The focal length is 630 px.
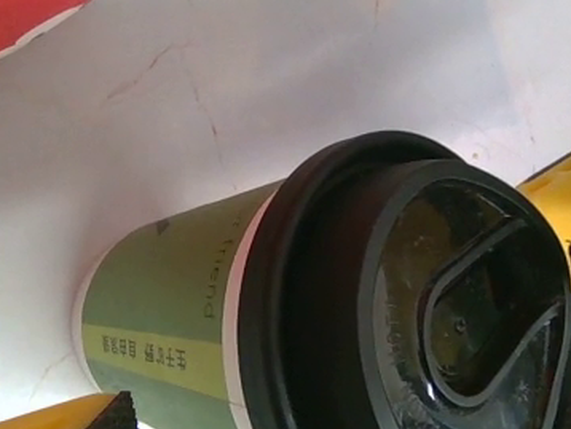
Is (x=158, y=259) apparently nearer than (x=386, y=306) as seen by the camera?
No

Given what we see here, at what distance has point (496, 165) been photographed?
0.391 metres

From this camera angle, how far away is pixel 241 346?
0.371 feet

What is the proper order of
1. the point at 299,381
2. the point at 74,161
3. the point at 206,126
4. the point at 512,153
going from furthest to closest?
the point at 512,153 → the point at 206,126 → the point at 74,161 → the point at 299,381

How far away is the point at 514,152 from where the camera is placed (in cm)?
40.8

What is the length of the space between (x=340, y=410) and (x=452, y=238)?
0.145 ft

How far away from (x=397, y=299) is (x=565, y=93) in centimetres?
42.4

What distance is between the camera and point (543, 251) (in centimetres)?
13.9

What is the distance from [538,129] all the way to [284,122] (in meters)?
0.249

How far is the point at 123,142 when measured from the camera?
218mm

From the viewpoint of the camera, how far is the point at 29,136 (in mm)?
198

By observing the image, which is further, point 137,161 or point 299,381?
point 137,161

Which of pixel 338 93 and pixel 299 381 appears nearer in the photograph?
pixel 299 381

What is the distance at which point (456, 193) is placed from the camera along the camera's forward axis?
0.430ft

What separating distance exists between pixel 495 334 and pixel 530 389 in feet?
0.047

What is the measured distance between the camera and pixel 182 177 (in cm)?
23.3

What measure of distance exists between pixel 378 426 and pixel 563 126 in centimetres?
43.0

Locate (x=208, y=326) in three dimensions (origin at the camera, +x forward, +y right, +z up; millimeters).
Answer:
(124, -15, -22)

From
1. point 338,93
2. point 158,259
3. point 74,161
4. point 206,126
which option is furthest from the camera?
point 338,93

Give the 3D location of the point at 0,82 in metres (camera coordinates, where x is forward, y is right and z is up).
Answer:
(0.193, -0.085, 0.040)

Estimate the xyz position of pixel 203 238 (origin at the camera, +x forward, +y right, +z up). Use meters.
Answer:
(0.140, -0.018, -0.005)

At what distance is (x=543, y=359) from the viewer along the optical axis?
0.451ft

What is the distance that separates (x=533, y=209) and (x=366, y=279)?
55 millimetres
